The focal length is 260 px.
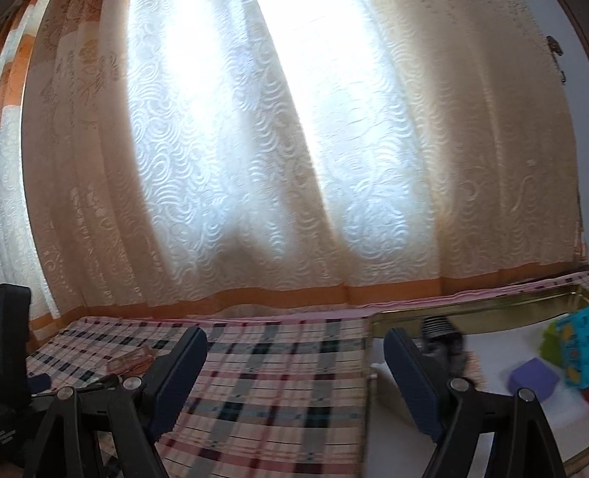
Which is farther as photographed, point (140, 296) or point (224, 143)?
point (140, 296)

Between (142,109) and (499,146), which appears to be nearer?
(499,146)

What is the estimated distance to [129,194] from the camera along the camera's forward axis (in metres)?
0.360

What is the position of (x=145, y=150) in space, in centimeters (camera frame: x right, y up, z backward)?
(-22.4, 13.8, -33.5)

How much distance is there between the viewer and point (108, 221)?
1.319 feet

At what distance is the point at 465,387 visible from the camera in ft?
0.199

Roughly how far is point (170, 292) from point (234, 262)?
0.413 ft

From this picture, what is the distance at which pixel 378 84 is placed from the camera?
0.897 ft

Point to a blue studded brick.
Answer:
(583, 351)

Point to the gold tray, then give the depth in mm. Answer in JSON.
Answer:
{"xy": [478, 303], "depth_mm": 222}

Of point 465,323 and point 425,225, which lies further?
point 425,225

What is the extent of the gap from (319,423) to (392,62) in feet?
1.341

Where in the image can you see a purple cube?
(533,379)

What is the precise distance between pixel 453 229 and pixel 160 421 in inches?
14.98

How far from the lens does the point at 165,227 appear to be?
366mm

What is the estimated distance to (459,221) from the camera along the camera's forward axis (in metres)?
0.314

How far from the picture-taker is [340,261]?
1.186ft

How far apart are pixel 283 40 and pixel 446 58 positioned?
0.224 meters

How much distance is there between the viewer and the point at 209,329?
0.369 meters

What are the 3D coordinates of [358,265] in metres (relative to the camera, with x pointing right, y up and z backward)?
(0.089, -0.036, -0.355)
